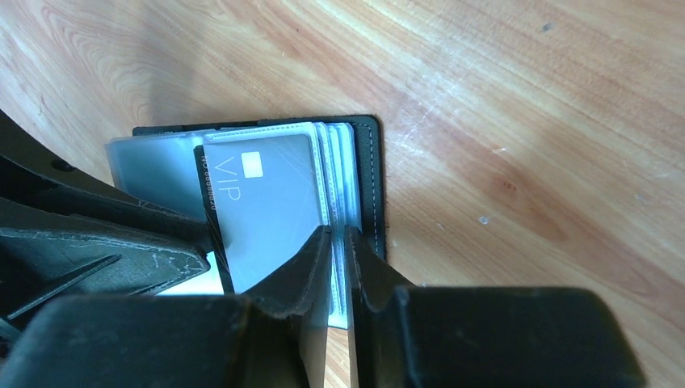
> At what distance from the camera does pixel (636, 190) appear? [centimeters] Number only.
10
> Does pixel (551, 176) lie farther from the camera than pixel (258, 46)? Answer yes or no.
no
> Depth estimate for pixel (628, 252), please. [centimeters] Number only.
10
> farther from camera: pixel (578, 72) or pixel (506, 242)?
pixel (506, 242)
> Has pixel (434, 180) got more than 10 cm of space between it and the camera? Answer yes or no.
yes
